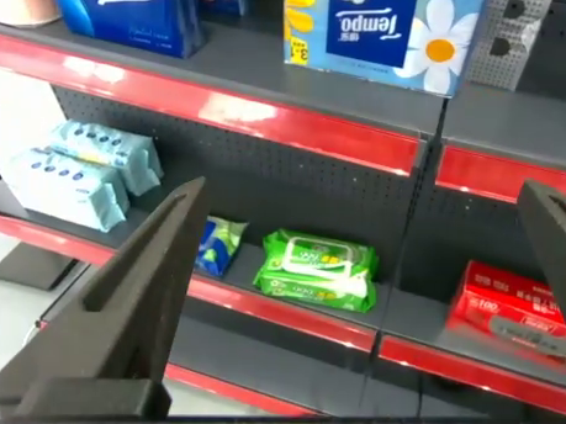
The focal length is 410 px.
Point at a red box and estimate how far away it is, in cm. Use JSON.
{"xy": [504, 302], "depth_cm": 59.9}
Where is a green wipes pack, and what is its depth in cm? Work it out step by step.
Position in the image: (318, 269)
Endpoints: (265, 260), (370, 279)
Size in the image = √((370 - 265)² + (279 - 260)²) = 107 px
Physical size ≈ 17.2 cm
Depth = focal length × physical size / size in the image = 410 × 17.2 / 107 = 65.9 cm
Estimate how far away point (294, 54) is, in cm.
44.9
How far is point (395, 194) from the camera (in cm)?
71.7
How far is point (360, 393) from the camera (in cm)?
91.5
